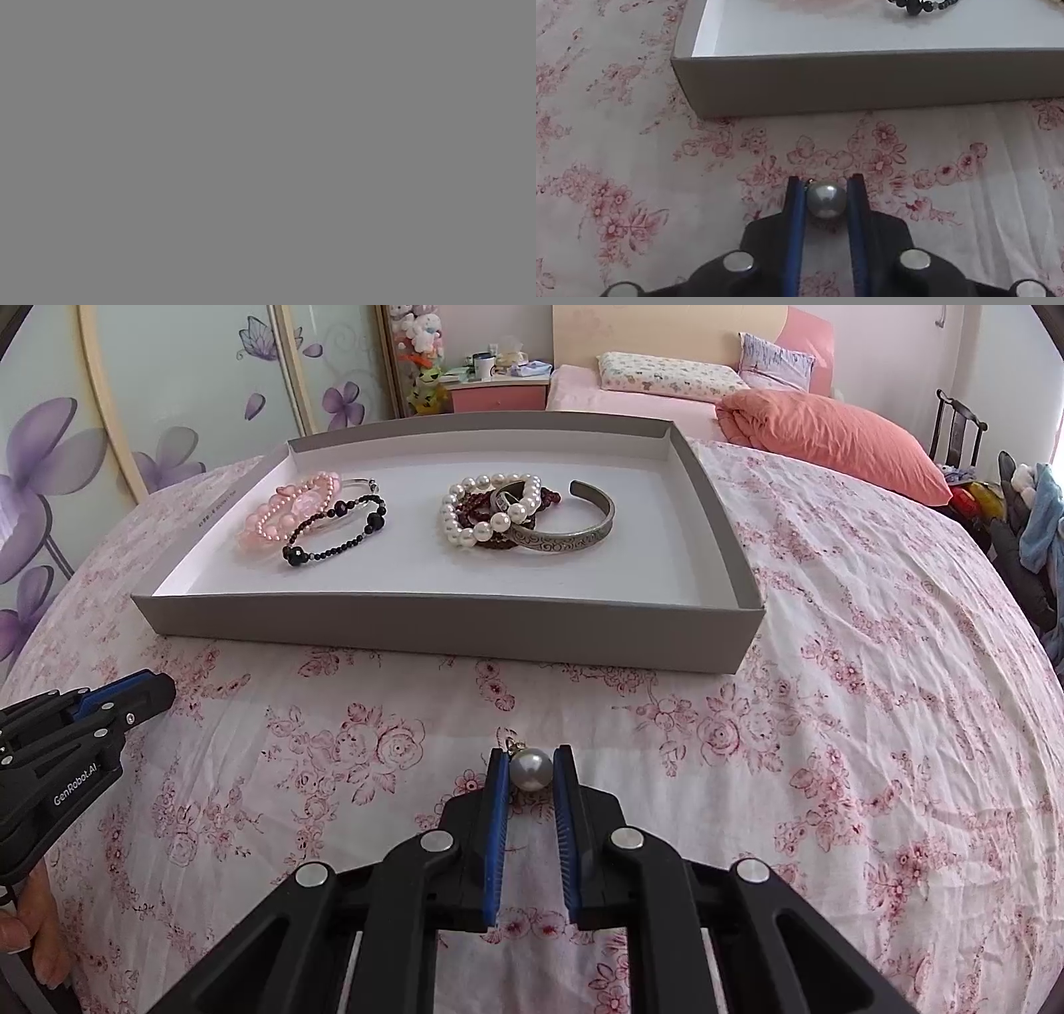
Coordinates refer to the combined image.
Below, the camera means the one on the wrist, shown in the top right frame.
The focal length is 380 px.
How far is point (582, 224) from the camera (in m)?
0.12
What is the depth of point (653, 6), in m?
0.20
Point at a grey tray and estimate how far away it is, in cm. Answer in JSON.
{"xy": [952, 73], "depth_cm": 12.9}
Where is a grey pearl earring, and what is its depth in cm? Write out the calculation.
Position in the image: (825, 203)
Edge pixels: (825, 221), (826, 181)
Apparent size = √((826 - 825)² + (221 - 181)²) = 40 px
True size ≈ 1.3 cm
Distance from the camera = focal length × true size / apparent size = 380 × 1.3 / 40 = 12.3 cm
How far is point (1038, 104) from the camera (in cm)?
14.8
